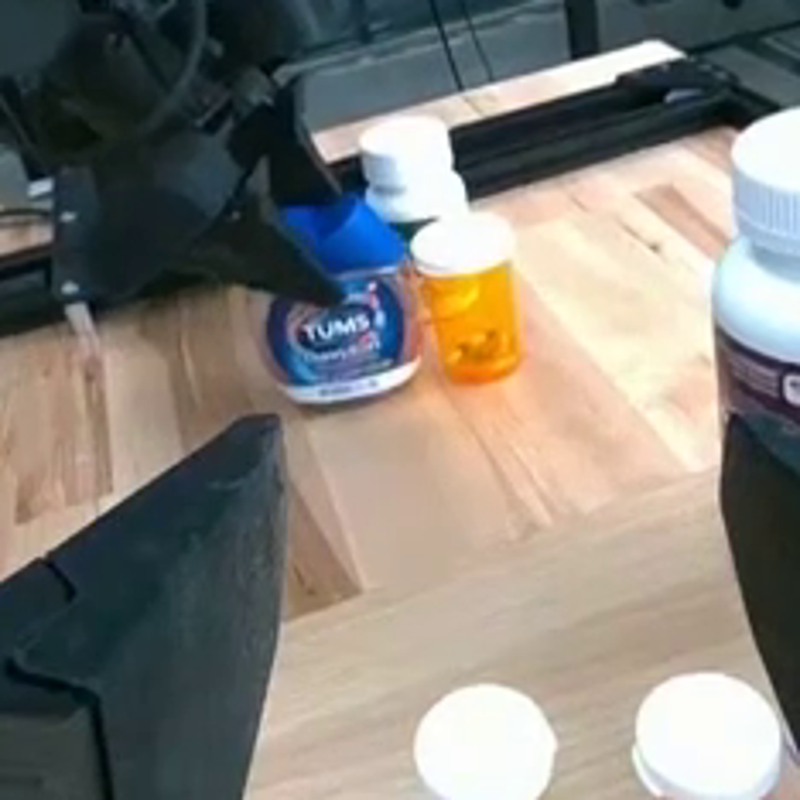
How wide is the translucent orange pill vial, for grasping purposes?
1.6 inches.
How long is the translucent orange pill vial physically?
2.9 inches.
